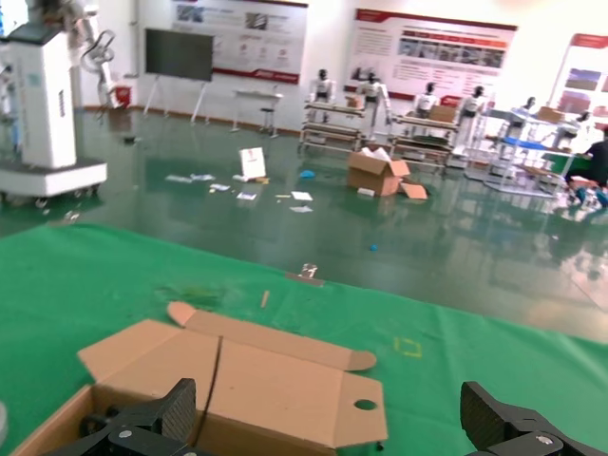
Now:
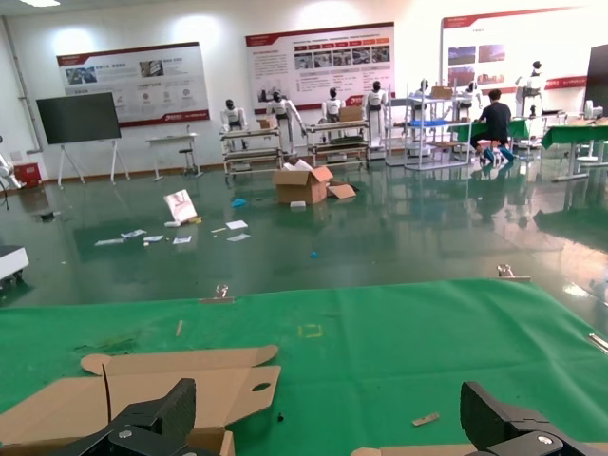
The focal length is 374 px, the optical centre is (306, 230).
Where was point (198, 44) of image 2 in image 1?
[307, 6]
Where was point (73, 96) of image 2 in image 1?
[178, 32]
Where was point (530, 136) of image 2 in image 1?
out of view
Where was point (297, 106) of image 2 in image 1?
[389, 93]
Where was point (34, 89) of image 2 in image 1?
[146, 17]
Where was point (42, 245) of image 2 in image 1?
[119, 165]
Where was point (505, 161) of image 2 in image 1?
[598, 205]
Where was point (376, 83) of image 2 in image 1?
[479, 88]
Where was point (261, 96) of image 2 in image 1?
[355, 73]
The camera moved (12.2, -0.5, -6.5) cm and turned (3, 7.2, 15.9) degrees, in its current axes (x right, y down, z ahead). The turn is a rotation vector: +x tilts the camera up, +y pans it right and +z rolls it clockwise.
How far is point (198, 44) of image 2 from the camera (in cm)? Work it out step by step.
In image 1: (307, 6)
Lens distortion: small
Corrected for the turn = (307, 6) rotated by (-3, -7.2, -15.9) degrees = (203, 43)
Disparity in x = 203 − 198 = 5 px, too small to triangulate
Estimated depth ≈ 662.6 cm
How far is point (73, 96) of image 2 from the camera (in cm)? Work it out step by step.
In image 1: (178, 32)
Lens distortion: small
Corrected for the turn = (178, 32) rotated by (-3, -7.2, -15.9) degrees = (77, 95)
Disparity in x = 77 − 73 = 4 px, too small to triangulate
Estimated depth ≈ 653.2 cm
